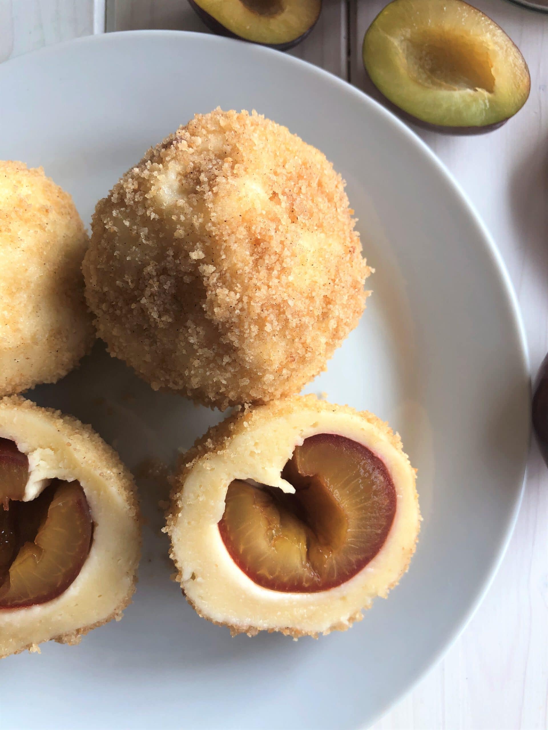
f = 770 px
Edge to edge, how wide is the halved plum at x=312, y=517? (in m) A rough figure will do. 0.04
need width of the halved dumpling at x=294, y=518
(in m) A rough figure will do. 0.06
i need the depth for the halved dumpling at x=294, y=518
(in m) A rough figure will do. 0.18
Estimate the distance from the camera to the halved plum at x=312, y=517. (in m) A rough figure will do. 0.18
